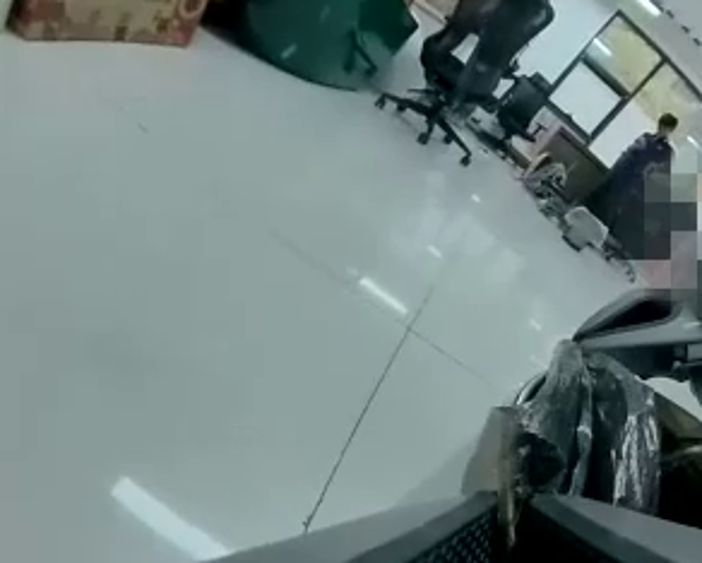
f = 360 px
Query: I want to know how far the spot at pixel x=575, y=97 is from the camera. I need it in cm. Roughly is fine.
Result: The camera is 415 cm from the spot at pixel x=575, y=97.
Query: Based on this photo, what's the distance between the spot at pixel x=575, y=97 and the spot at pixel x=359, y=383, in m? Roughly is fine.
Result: I get 5.43 m.
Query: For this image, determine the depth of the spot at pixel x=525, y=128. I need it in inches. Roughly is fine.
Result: It's roughly 166 in from the lens.
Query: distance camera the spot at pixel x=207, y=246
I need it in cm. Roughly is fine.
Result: Looks like 61 cm.
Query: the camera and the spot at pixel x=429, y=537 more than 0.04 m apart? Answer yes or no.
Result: yes
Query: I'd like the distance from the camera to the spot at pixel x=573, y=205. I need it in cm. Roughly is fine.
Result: It's about 308 cm away.
